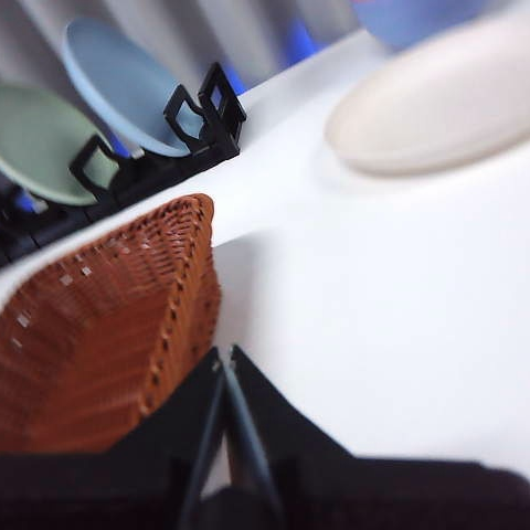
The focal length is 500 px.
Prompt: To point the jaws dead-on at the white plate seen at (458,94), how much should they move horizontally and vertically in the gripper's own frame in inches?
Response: right: 7.5 inches, then up: 2.1 inches

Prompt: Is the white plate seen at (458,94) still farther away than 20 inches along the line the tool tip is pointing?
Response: no

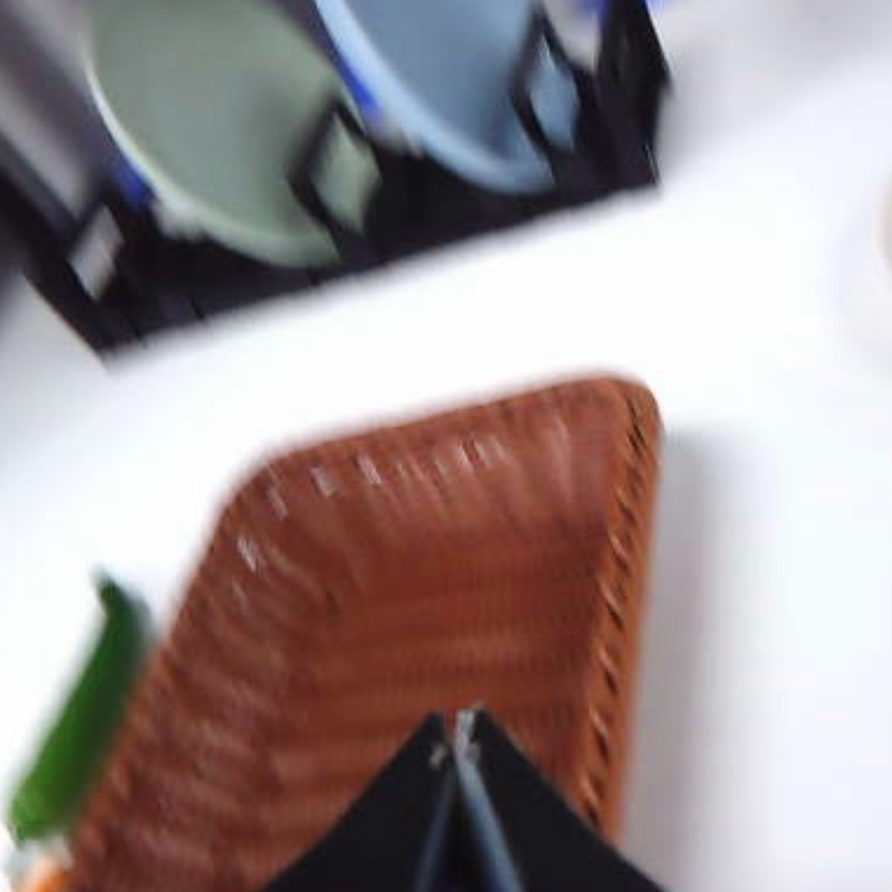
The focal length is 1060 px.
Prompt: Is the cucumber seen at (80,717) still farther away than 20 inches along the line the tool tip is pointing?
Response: no

